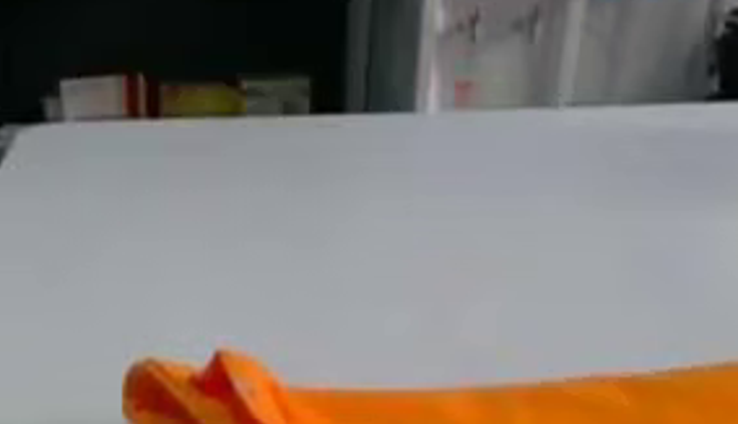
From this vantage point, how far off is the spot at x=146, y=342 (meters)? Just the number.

0.346

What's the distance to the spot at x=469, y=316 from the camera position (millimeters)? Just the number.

385

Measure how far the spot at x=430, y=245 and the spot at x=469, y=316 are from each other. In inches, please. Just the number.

2.9

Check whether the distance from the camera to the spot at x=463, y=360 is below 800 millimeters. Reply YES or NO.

YES.

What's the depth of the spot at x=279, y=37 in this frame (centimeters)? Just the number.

185.2

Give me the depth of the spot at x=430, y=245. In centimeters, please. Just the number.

45.1

